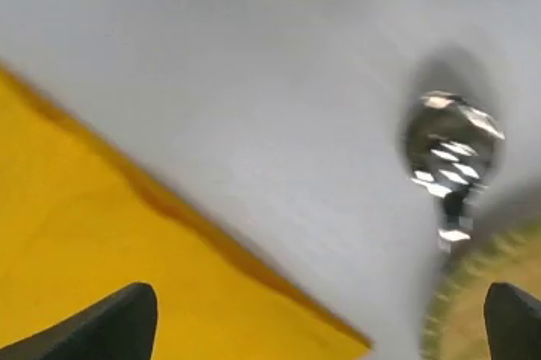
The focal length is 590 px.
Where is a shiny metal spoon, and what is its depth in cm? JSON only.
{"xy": [452, 139], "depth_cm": 23.8}
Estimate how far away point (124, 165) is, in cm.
29.7
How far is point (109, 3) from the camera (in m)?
0.253
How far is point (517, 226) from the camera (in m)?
0.258
